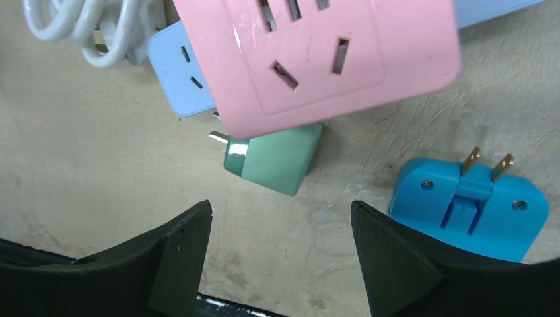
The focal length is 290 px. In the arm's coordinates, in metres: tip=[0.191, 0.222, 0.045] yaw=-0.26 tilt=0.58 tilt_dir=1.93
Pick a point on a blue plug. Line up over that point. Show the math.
Blue plug: at (477, 207)
Spot straight below the gripper: (303, 184)
Offset right in the image ≈ 0.093 m
Offset up in the image ≈ 0.006 m, ignoring height (the point only appears below the landing spot because of the viewpoint)
Image right, in the arm's axes = (cos(yaw), sin(yaw)) = (cos(-0.26), sin(-0.26)) = (0.966, -0.257)
Image up, in the arm's axes = (-sin(yaw), cos(yaw)) = (0.257, 0.966)
Move = offset right * image right + offset up * image up = 0.093 * (0.966, -0.257) + 0.006 * (0.257, 0.966) = (0.091, -0.018) m
New position = tip + move = (0.191, 0.222) + (0.091, -0.018) = (0.282, 0.204) m
Distance to move = sqrt(0.091^2 + (-0.018)^2) = 0.093 m
Lined up before the move (within 0.02 m)? 0.093 >= 0.02, so no
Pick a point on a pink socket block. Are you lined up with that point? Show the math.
Pink socket block: at (306, 62)
Spot straight below the gripper: (303, 184)
Offset right in the image ≈ 0.028 m
Offset up in the image ≈ 0.075 m
Image right, in the arm's axes = (cos(yaw), sin(yaw)) = (cos(-0.26), sin(-0.26)) = (0.966, -0.257)
Image up, in the arm's axes = (-sin(yaw), cos(yaw)) = (0.257, 0.966)
Move = offset right * image right + offset up * image up = 0.028 * (0.966, -0.257) + 0.075 * (0.257, 0.966) = (0.046, 0.065) m
New position = tip + move = (0.191, 0.222) + (0.046, 0.065) = (0.237, 0.287) m
Distance to move = sqrt(0.046^2 + 0.065^2) = 0.080 m
Lined up (within 0.02 m)? 0.080 >= 0.02, so no
